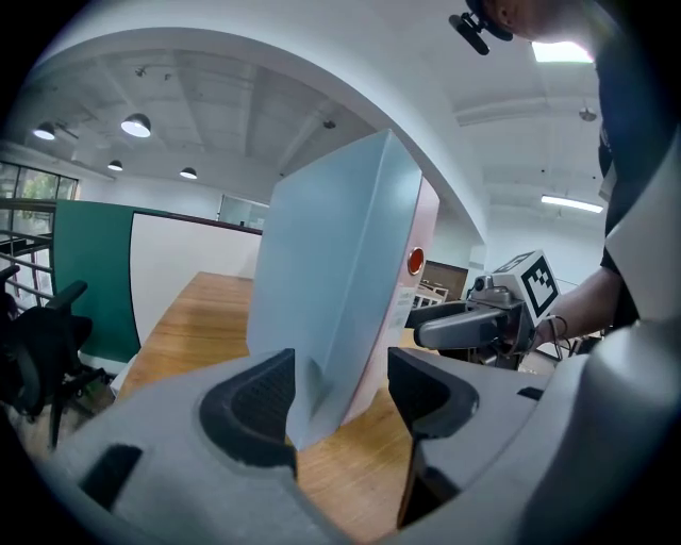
which of the spot at pixel column 236, row 320 and the spot at pixel column 475, row 268 does the camera see from farther away
A: the spot at pixel column 236, row 320
B: the spot at pixel column 475, row 268
B
Depth estimate for the spot at pixel column 391, row 369, please.
A: 8.2 centimetres
B: 13.0 centimetres
A
How far into the scene is the spot at pixel column 461, row 336, counting from the camera?
A: 12.2 centimetres
B: 26.7 centimetres
A
Quick one: depth of the spot at pixel column 374, row 409?
A: 21.1 centimetres
B: 45.9 centimetres
A
Range to the spot at pixel column 230, row 174?
A: 914.8 centimetres
B: 417.7 centimetres
C: 190.7 centimetres
B
